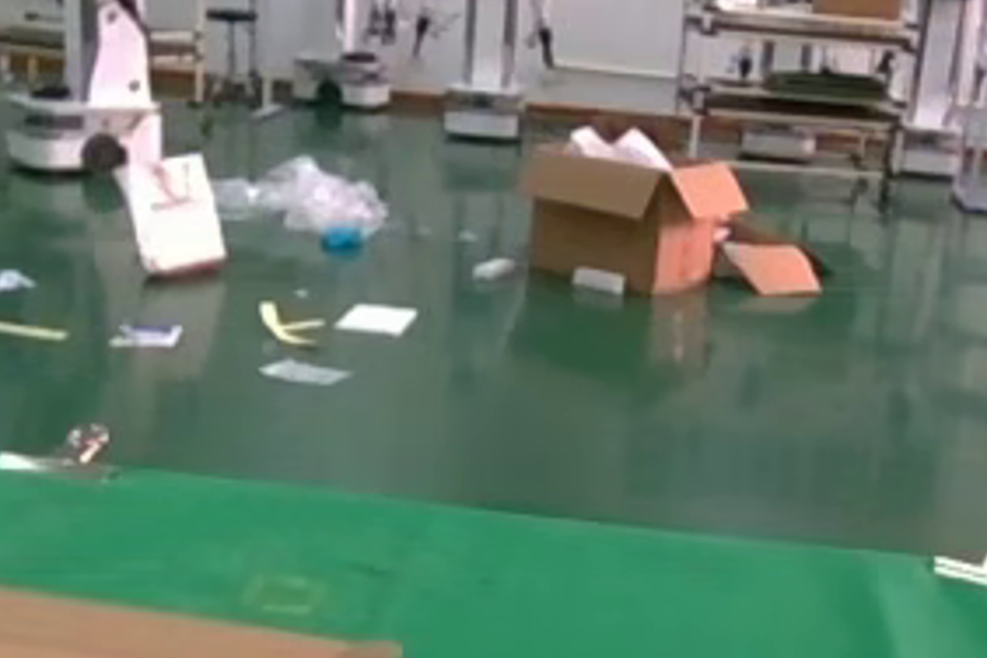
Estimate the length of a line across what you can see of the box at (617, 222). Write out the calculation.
Real size ≈ 60.3 cm
Edges: (533, 213), (717, 233)
Size in the image = √((717 - 533)² + (233 - 213)²) = 185 px
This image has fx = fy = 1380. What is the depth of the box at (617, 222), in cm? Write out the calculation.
Depth = focal length × real size / size in the image = 1380 × 60.3 / 185 = 449.8 cm
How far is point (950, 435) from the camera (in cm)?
342.3
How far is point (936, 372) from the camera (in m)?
3.89
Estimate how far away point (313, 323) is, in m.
3.83
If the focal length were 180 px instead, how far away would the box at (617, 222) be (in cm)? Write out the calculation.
Depth = focal length × real size / size in the image = 180 × 60.3 / 185 = 58.7 cm
